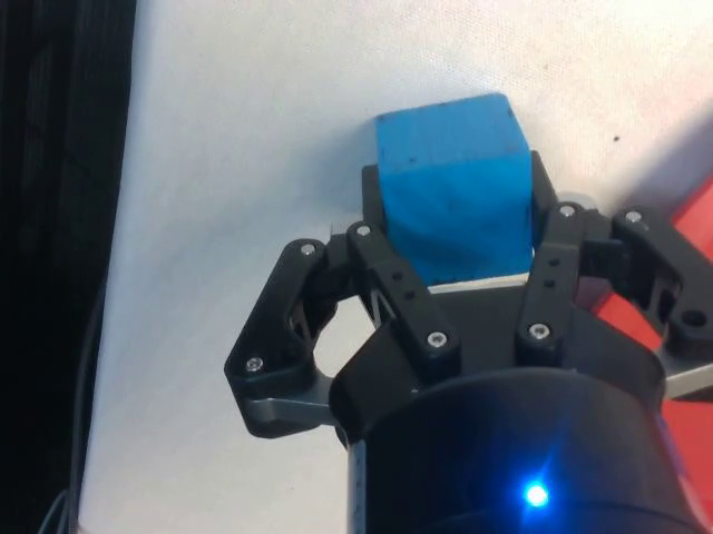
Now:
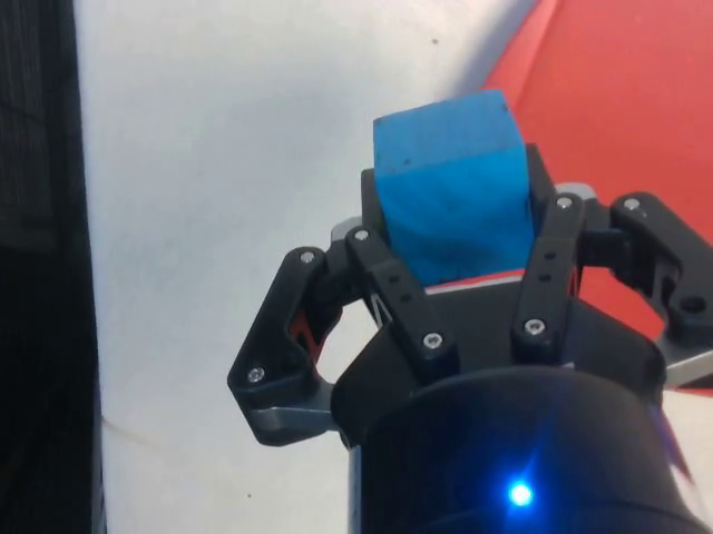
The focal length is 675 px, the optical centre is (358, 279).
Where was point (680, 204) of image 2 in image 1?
out of view
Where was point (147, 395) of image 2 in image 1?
[142, 499]
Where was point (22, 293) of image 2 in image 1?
out of view
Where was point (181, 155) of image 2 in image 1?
[252, 238]
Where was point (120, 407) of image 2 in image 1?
[105, 510]
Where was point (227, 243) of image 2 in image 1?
hidden
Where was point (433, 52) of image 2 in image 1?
[611, 152]
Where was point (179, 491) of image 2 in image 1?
out of view
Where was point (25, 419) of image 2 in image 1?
out of view
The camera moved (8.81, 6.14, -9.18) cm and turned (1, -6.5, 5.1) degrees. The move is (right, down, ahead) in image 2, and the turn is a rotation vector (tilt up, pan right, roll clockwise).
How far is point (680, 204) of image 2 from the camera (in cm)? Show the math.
Match in image 1: out of view, so can't triangulate
Depth by eye ≈ 40.2 cm
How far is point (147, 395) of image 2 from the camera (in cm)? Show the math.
Match in image 1: (142, 499)
Lens distortion: small
Without the rotation = (142, 499) rotated by (-1, 6.5, -5.1) degrees = (243, 520)
Shift in y = 520 − 395 = 125 px
Pixels from centre = 520 − 279 = 241 px
Depth = (focal length × move down − pixels from centre × move ahead) ÷ shift = (675 × 6.14 − 241 × (-9.18)) ÷ 125 = (4144.5 − (-2212.38)) ÷ 125 = 6356.88 ÷ 125 = 50.9 cm
